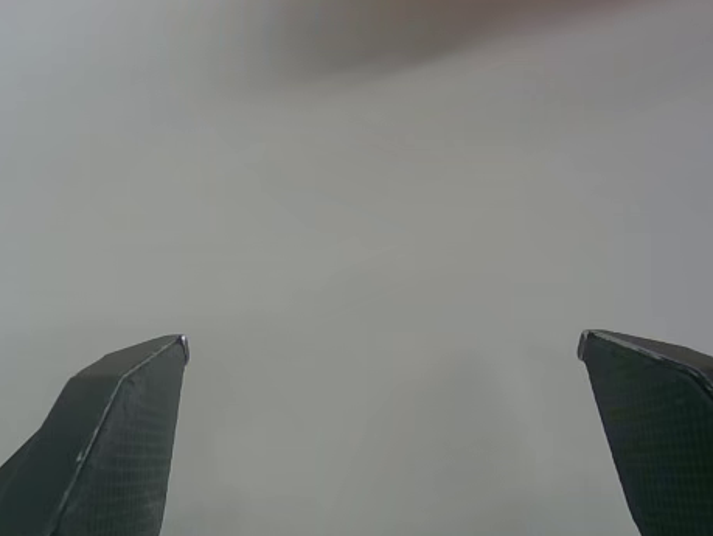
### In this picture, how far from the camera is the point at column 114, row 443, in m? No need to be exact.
Looks like 0.07 meters.

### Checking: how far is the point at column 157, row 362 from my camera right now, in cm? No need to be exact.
8 centimeters or so.

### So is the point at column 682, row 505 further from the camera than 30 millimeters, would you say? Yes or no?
yes

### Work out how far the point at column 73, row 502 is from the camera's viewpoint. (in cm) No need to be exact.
6 centimeters from the camera.

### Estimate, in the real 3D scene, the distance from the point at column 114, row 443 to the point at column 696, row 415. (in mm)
Somewhere around 67 millimeters.

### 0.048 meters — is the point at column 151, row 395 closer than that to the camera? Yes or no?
no

